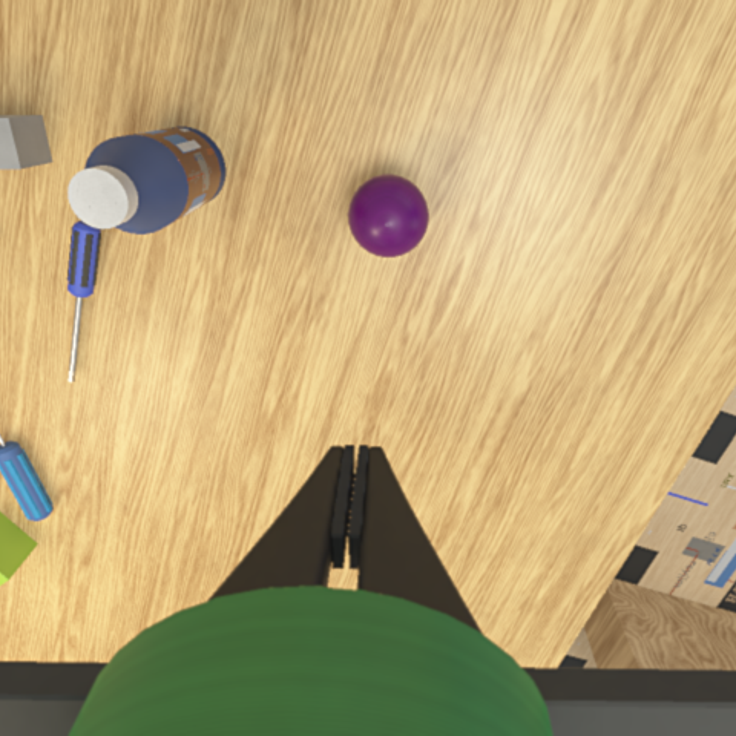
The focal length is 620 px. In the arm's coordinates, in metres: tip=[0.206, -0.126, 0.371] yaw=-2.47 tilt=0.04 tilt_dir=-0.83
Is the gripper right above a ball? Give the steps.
Ball: at (388, 215)
Spot straight below the gripper: (387, 226)
Error right in the image ~ 0.000 m
Error up in the image ~ 0.006 m
Image right, in the arm's axes = (cos(yaw), sin(yaw)) = (cos(-2.47), sin(-2.47)) = (-0.783, -0.622)
Image up, in the arm's axes = (-sin(yaw), cos(yaw)) = (0.622, -0.783)
Move = error right * image right + error up * image up = 0.000 * (-0.783, -0.622) + 0.006 * (0.622, -0.783) = (0.004, -0.005) m
New position = tip + move = (0.206, -0.126) + (0.004, -0.005) = (0.210, -0.131) m
Length of the move = sqrt(0.004**2 + (-0.005)**2) = 0.006 m
Lined up (within 0.02 m)? 0.006 < 0.02, so yes
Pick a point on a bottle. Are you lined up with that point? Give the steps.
Bottle: at (147, 180)
Spot straight below the gripper: (387, 226)
Error right in the image ~ -0.130 m
Error up in the image ~ 0.033 m
Image right, in the arm's axes = (cos(yaw), sin(yaw)) = (cos(-2.47), sin(-2.47)) = (-0.783, -0.622)
Image up, in the arm's axes = (-sin(yaw), cos(yaw)) = (0.622, -0.783)
Move = error right * image right + error up * image up = -0.130 * (-0.783, -0.622) + 0.033 * (0.622, -0.783) = (0.122, 0.055) m
New position = tip + move = (0.206, -0.126) + (0.122, 0.055) = (0.328, -0.071) m
Length of the move = sqrt(0.122**2 + 0.055**2) = 0.134 m
Lined up (within 0.02 m)? 0.134 >= 0.02, so no
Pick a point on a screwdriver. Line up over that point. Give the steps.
Screwdriver: at (82, 278)
Spot straight below the gripper: (387, 226)
Error right in the image ~ -0.227 m
Error up in the image ~ -0.053 m
Image right, in the arm's axes = (cos(yaw), sin(yaw)) = (cos(-2.47), sin(-2.47)) = (-0.783, -0.622)
Image up, in the arm's axes = (-sin(yaw), cos(yaw)) = (0.622, -0.783)
Move = error right * image right + error up * image up = -0.227 * (-0.783, -0.622) + (-0.053) * (0.622, -0.783) = (0.145, 0.183) m
New position = tip + move = (0.206, -0.126) + (0.145, 0.183) = (0.351, 0.057) m
Length of the move = sqrt(0.145**2 + 0.183**2) = 0.233 m
Already lined up (within 0.02 m)? 0.233 >= 0.02, so no
